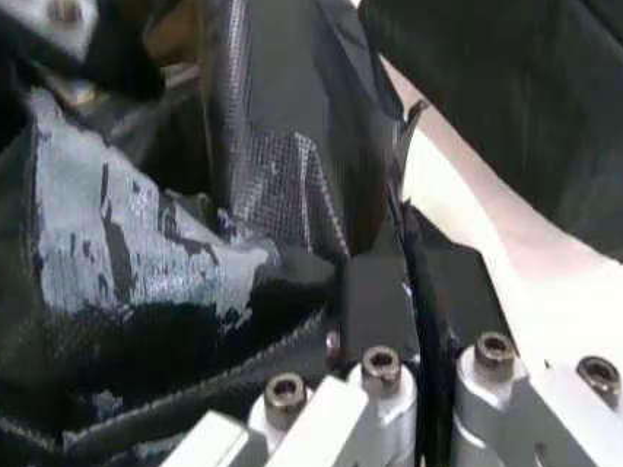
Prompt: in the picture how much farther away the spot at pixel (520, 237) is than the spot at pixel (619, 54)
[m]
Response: 0.196

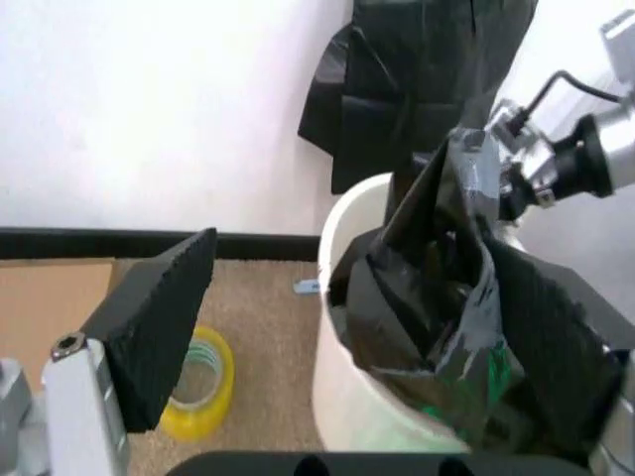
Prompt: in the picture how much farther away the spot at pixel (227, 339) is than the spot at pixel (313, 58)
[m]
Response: 0.076

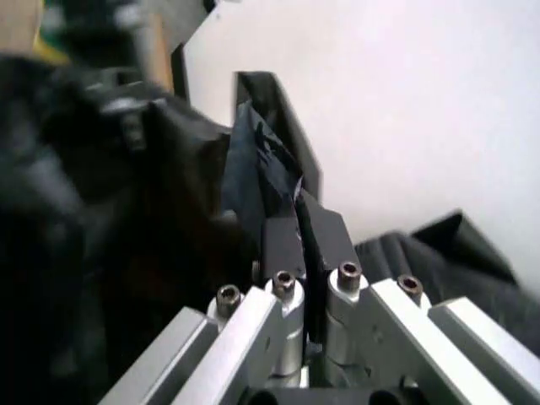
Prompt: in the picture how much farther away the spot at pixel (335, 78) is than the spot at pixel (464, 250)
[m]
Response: 0.203

